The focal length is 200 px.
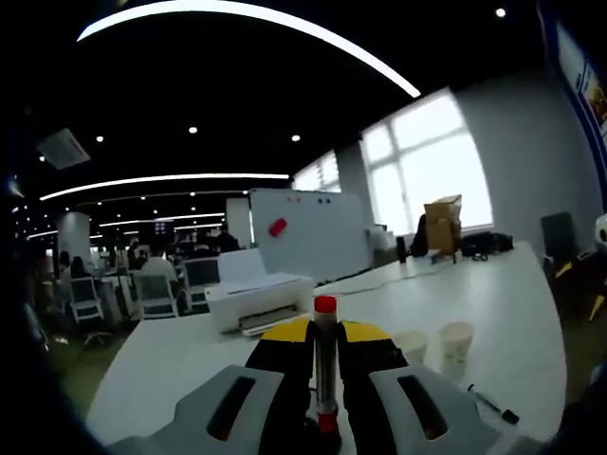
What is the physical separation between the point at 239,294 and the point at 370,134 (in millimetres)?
3113

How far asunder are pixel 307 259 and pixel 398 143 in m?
2.254

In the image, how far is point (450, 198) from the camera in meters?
1.389

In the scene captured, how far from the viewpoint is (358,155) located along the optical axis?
3.164 meters

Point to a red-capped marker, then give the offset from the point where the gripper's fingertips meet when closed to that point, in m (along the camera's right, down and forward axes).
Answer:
(325, 365), offset (0.006, 0.031, -0.025)

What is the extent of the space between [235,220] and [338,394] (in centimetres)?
515.1

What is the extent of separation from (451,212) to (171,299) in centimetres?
282.0

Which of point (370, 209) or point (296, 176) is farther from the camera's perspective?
point (296, 176)

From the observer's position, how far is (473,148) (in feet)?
5.357

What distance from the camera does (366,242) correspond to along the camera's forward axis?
1571mm

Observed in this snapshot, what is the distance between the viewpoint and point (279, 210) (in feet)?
3.800

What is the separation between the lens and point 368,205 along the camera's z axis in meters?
3.160

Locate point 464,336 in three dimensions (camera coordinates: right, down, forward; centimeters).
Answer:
(26.5, 19.8, 25.6)

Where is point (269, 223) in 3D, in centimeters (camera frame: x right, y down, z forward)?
(-28.6, -3.0, 111.1)

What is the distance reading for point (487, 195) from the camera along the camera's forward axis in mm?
1607

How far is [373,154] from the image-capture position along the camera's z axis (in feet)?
9.770

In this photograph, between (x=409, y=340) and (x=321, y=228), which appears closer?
(x=409, y=340)

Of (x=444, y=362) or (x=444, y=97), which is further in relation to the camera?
(x=444, y=97)
